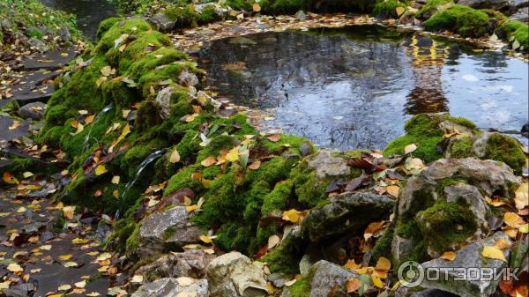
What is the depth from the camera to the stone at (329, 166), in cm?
452.3
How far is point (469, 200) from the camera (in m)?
3.299
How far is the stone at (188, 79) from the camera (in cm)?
735.2
